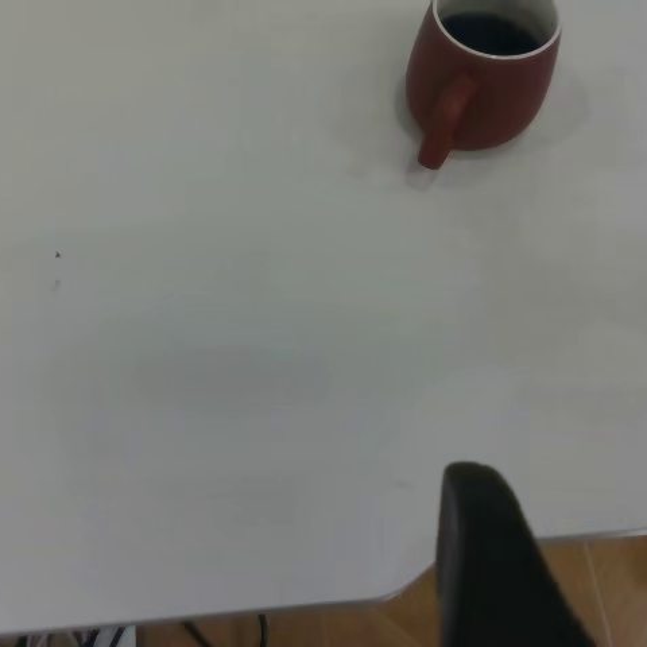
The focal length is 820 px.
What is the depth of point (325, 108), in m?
0.604
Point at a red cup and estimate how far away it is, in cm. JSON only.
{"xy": [487, 81], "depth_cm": 51.0}
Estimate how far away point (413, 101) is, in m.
0.572
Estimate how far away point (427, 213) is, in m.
0.566
